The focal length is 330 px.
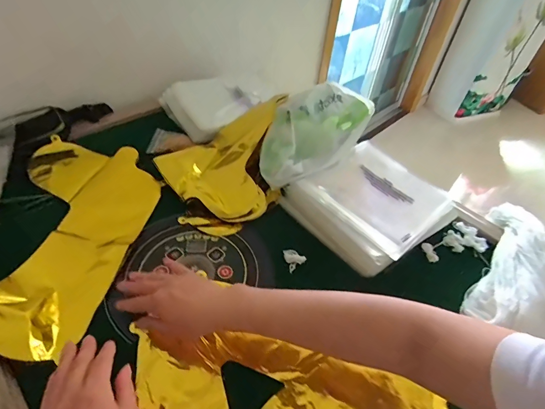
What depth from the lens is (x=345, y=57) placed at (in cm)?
175.5

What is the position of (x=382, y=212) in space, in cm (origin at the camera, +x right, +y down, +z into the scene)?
(18.8, 1.4, 56.9)

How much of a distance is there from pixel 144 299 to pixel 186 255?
0.404ft

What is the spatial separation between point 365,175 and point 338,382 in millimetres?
374

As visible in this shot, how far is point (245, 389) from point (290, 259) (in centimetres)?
19.6

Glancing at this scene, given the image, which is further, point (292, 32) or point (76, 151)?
point (292, 32)

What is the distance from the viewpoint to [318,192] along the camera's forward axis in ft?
1.883

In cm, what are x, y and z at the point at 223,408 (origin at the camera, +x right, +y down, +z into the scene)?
(-5.5, 22.6, 37.0)

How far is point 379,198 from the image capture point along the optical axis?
0.601 m

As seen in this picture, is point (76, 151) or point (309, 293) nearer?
point (309, 293)

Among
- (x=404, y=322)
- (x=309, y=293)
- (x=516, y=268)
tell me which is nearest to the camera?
(x=404, y=322)

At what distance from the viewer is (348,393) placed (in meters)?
0.396

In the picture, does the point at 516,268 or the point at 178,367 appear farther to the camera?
the point at 516,268

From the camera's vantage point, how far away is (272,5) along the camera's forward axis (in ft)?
4.519

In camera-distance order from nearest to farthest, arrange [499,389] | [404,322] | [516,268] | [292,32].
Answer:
[499,389] < [404,322] < [516,268] < [292,32]

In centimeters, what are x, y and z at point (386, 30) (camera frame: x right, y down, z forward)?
(69.5, -106.2, 203.1)

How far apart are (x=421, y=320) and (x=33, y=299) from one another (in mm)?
450

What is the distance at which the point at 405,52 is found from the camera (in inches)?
96.61

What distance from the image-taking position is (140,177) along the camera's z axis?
0.618 m

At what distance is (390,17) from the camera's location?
200.8 cm

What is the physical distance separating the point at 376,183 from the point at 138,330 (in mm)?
467

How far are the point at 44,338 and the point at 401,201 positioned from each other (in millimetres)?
564

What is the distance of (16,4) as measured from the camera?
622mm
